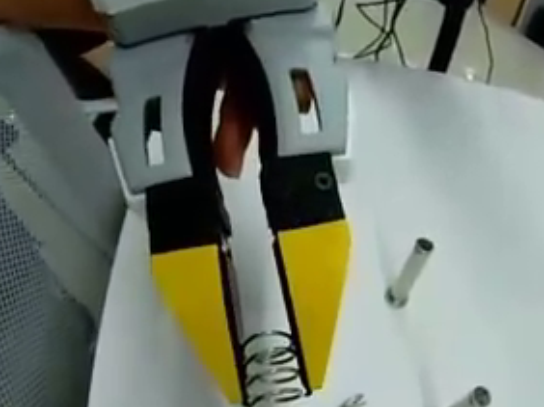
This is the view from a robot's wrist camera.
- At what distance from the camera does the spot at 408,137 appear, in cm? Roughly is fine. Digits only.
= 43
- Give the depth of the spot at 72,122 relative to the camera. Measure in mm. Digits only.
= 288
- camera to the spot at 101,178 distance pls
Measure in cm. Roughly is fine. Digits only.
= 32
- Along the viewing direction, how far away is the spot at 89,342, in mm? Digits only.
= 275
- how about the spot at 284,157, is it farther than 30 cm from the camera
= no
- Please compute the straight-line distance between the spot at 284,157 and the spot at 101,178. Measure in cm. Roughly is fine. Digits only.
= 24
